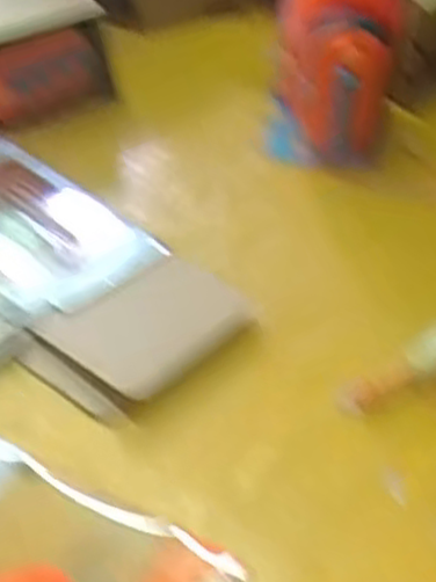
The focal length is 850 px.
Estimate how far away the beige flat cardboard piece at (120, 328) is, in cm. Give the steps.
Edge pixels: (49, 386), (225, 282)
Actual size: about 13.1 cm
Size in pixels = sqrt((225 - 49)^2 + (386 - 282)^2) = 204 px
Depth = focal length * actual size / size in pixels = 850 * 13.1 / 204 = 54.6 cm
